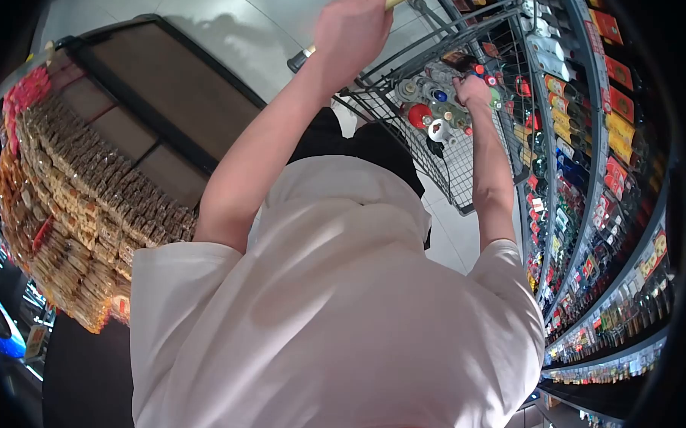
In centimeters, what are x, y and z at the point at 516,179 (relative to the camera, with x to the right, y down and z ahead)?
(69.2, -14.1, 73.2)

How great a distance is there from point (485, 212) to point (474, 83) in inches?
14.09

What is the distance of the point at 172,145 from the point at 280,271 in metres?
0.679

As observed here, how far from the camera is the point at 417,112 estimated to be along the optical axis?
67.2cm

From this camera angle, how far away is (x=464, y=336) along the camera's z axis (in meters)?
0.185

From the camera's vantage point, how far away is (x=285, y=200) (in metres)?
0.424

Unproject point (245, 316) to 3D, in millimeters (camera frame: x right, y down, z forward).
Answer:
(-82, 87, 172)

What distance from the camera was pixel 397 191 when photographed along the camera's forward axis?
1.423 ft

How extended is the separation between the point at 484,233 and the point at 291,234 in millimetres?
292

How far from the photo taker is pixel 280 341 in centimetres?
16.8

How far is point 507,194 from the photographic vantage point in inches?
12.91

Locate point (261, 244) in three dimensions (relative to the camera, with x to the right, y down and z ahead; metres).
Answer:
(-0.090, 0.034, 0.244)

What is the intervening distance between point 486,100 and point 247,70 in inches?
44.81

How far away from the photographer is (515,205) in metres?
1.620

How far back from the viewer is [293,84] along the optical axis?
0.249m

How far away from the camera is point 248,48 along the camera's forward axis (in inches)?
36.67
